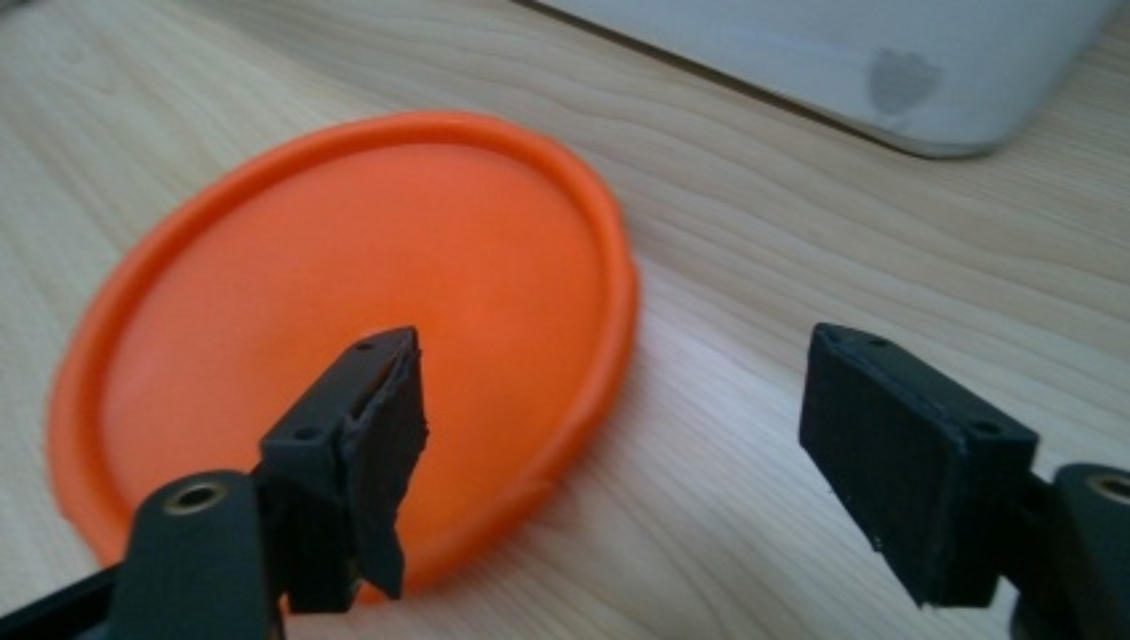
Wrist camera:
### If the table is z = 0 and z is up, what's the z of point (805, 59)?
~2.1 centimetres

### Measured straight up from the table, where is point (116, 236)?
~0.0 centimetres

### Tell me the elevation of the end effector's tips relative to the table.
~3.5 centimetres

